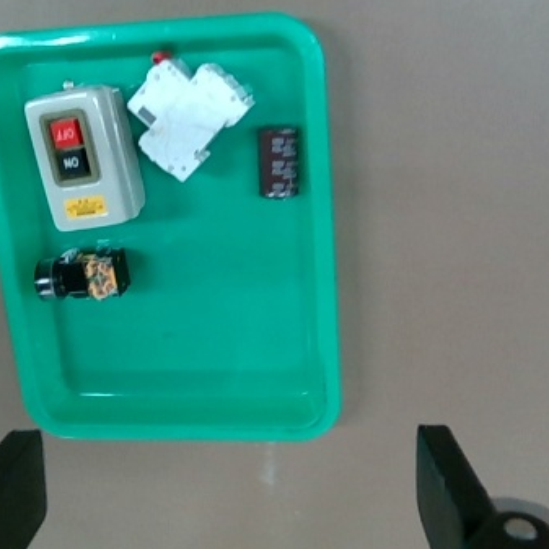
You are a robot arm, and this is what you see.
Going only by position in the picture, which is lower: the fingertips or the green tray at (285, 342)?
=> The fingertips
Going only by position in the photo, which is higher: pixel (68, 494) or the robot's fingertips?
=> The robot's fingertips
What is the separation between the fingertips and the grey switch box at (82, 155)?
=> 31.6 cm
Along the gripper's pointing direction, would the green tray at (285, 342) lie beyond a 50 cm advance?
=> No
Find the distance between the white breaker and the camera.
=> 44.0 cm
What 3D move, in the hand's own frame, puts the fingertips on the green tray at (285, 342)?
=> Right: 1.9 cm, down: 8.4 cm, forward: 34.5 cm
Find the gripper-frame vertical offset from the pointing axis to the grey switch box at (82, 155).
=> Up: 6.9 cm
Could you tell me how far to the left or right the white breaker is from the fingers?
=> Left: 4.9 cm
